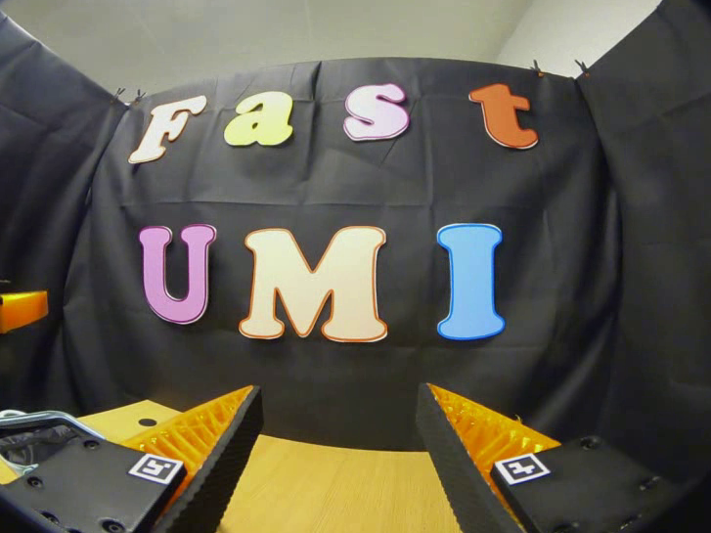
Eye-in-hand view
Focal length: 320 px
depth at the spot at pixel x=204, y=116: 96.2 cm
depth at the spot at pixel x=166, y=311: 81.1 cm
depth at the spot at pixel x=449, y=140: 81.6 cm
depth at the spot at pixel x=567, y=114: 75.9 cm
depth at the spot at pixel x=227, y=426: 10.4 cm
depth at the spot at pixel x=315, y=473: 58.5 cm
